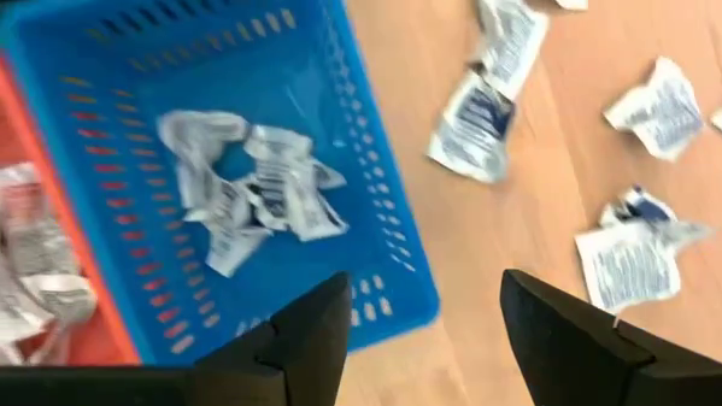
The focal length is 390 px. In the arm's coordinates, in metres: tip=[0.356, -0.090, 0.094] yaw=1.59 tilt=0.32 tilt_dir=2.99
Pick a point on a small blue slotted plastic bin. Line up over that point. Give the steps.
Small blue slotted plastic bin: pixel (158, 158)
Going straight down, the gripper lands at: (403, 257)
Offset right in the image ≈ -0.113 m
Offset up in the image ≈ 0.043 m
Image right, in the arm's axes = (cos(yaw), sin(yaw)) = (cos(1.59), sin(1.59)) = (-0.019, 1.000)
Image up, in the arm's axes = (-sin(yaw), cos(yaw)) = (-1.000, -0.019)
Move = offset right × image right + offset up × image up = -0.113 × (-0.019, 1.000) + 0.043 × (-1.000, -0.019) = (-0.041, -0.114) m
New position = tip + move = (0.356, -0.090) + (-0.041, -0.114) = (0.315, -0.204) m
Length of the move = √((-0.041)² + (-0.114)²) = 0.121 m
Lined up already (within 0.02 m)? 0.121 ≥ 0.02, so no
